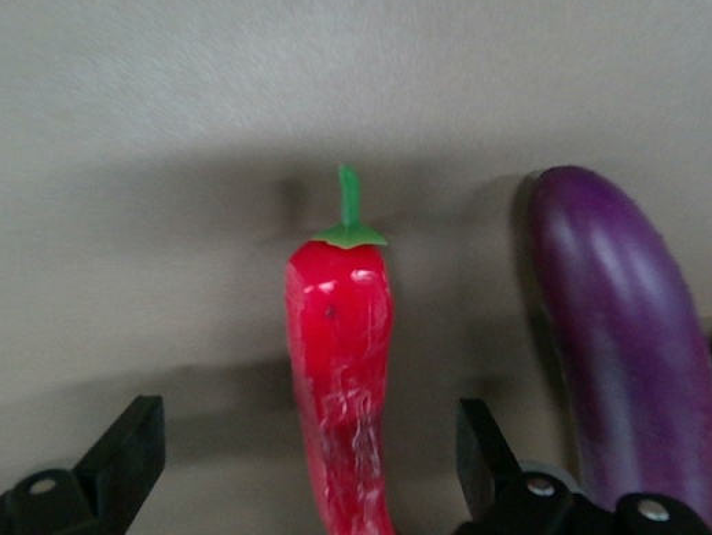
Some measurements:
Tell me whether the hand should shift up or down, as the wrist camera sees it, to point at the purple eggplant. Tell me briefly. Up.
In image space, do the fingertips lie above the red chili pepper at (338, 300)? No.
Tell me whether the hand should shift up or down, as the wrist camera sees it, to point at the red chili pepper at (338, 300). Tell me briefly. Up.
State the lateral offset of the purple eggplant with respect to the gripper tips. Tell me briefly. Close to 8.8 cm right.
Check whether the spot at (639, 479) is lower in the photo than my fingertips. Yes.
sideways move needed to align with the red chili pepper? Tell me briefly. Probably 0.9 cm right.
